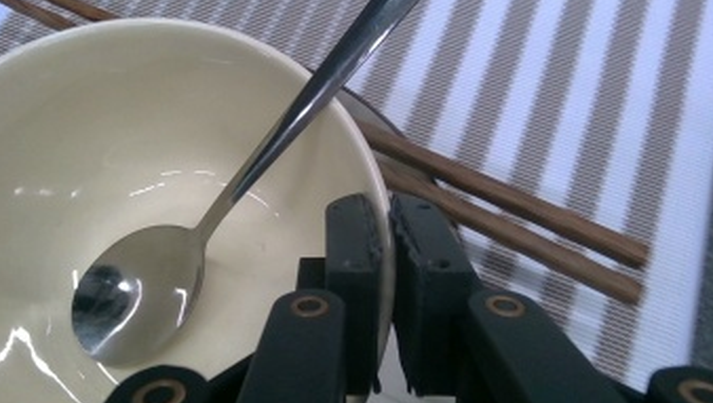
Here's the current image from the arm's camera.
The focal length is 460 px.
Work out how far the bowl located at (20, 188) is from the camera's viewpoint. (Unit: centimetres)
Roughly 13.4 centimetres.

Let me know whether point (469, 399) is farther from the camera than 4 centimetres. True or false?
True

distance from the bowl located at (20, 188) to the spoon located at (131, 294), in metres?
It comes to 0.047 metres.

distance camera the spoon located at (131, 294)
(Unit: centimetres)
15.0 centimetres from the camera.

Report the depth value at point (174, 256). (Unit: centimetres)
Roughly 15.8 centimetres.

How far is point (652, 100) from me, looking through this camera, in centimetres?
About 19.4 centimetres.

